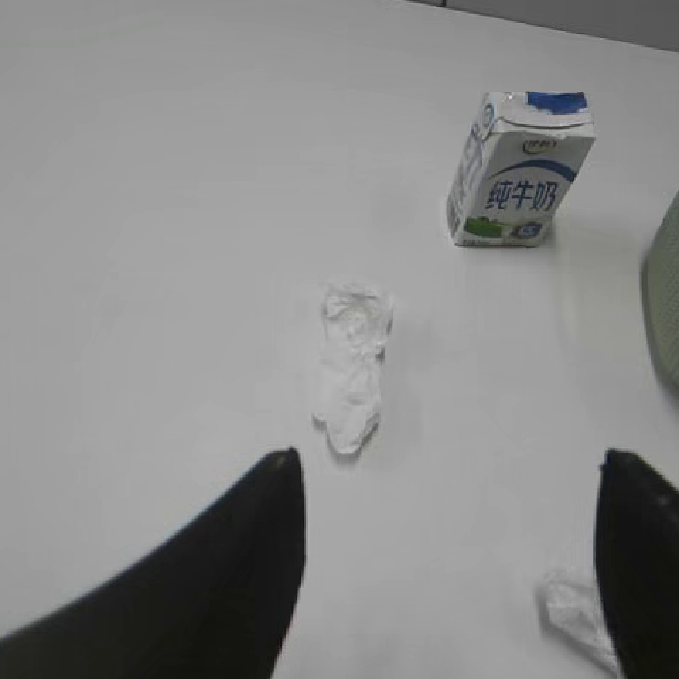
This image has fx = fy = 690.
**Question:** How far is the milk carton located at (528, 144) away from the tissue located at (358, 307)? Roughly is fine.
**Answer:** Approximately 5 inches.

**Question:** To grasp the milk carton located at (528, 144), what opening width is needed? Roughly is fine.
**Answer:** Approximately 3 inches.

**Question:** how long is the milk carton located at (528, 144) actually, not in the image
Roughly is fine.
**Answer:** Approximately 4 inches.

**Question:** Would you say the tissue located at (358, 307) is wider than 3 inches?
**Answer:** No.

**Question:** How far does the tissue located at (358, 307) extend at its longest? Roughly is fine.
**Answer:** Approximately 4 inches.

